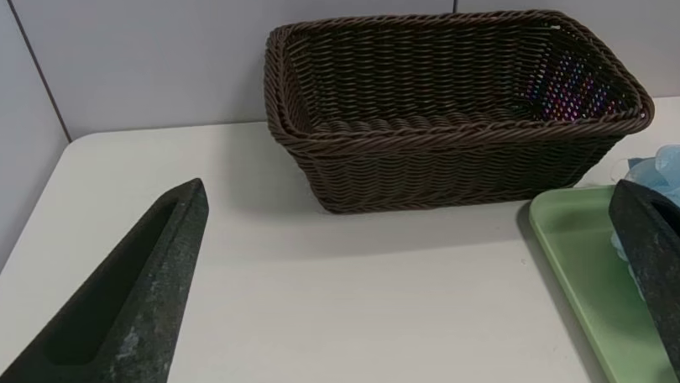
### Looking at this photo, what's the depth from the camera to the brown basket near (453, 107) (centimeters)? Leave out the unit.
57.4

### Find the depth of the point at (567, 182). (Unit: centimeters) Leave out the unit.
45.8

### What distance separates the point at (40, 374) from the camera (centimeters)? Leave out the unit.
7.1

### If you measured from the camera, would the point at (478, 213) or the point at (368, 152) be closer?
point at (368, 152)

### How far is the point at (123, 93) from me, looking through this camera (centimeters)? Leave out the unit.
56.0

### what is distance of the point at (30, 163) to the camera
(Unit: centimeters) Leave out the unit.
51.4

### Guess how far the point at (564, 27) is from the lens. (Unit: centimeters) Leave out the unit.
51.3

